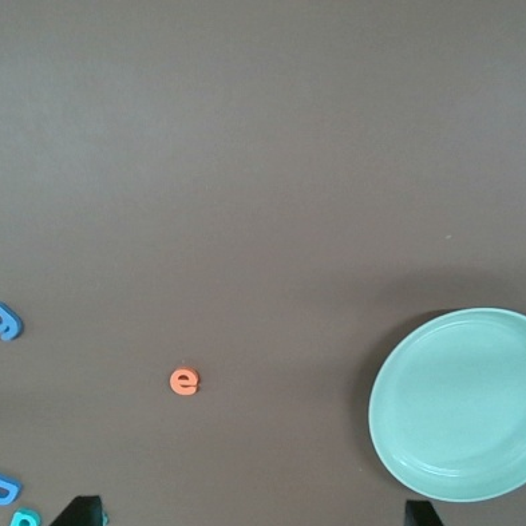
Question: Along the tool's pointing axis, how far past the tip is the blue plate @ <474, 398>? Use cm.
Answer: 33.4 centimeters

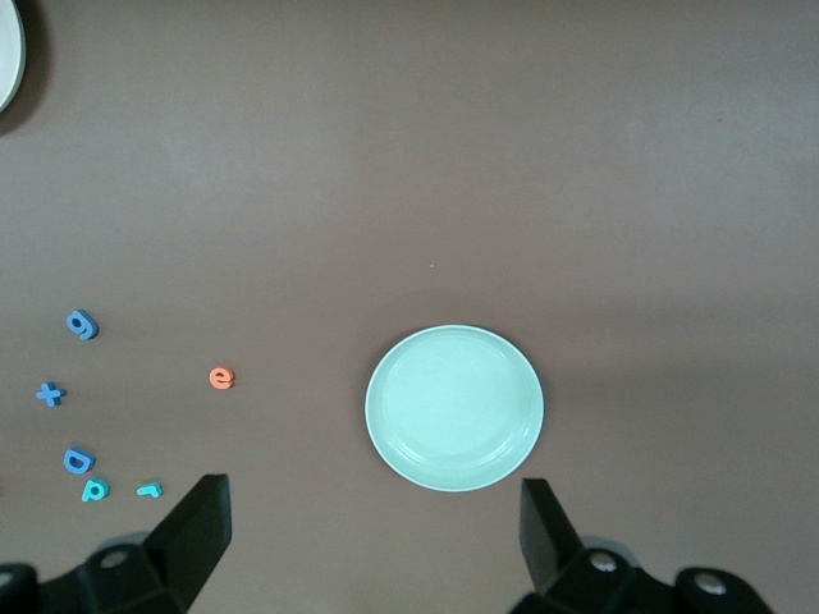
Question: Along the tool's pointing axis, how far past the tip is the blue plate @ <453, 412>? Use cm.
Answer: 39.8 centimeters

